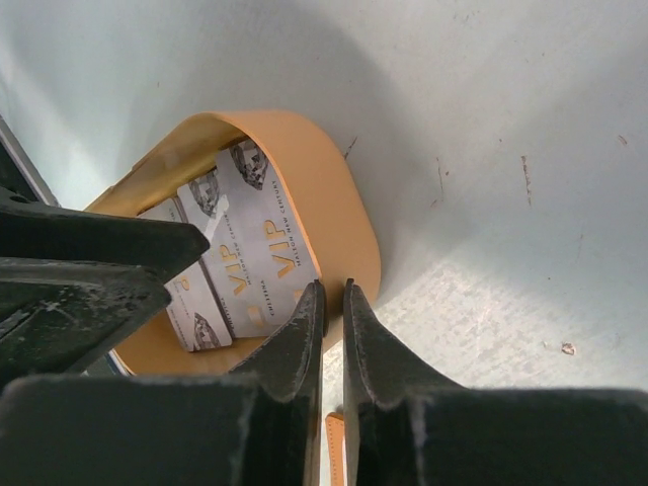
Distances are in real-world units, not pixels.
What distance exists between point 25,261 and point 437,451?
134mm

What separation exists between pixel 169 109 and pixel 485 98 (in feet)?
0.551

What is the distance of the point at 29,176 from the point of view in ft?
1.223

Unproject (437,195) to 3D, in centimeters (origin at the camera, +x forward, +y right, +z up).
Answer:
(15.2, 4.0, 1.7)

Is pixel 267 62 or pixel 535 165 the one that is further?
pixel 267 62

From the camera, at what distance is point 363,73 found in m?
0.157

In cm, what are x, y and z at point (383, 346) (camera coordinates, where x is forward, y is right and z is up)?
(9.0, 1.2, -2.2)

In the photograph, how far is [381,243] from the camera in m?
0.173

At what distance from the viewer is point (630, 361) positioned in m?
0.128

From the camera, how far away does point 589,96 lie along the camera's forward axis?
116mm

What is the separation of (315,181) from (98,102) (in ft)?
0.662

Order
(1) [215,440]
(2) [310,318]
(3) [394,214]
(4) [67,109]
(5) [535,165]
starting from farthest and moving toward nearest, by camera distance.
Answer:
(4) [67,109], (3) [394,214], (5) [535,165], (2) [310,318], (1) [215,440]

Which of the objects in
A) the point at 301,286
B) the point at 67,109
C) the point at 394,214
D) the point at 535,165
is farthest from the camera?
the point at 67,109

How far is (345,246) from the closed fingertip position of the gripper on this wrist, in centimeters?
1.6

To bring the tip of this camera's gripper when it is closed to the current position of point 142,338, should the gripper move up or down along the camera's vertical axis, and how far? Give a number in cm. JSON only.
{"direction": "down", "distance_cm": 4.1}

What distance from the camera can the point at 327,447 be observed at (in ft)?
0.744

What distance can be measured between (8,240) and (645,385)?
0.231 metres

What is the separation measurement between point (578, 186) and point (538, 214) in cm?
1.4

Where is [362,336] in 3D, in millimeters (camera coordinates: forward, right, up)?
(97, 9, -21)

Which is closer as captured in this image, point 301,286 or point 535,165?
point 535,165

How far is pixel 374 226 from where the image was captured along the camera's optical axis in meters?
0.172

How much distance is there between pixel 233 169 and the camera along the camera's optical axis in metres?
0.197

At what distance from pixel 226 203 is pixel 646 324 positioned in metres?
0.169

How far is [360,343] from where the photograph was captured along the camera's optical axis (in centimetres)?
9.2

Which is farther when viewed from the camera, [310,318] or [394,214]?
[394,214]

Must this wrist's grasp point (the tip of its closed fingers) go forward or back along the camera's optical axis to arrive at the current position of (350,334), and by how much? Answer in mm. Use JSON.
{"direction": "back", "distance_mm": 51}

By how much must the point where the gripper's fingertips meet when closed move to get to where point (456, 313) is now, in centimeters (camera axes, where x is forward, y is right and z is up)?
(1.1, 4.5, -0.9)
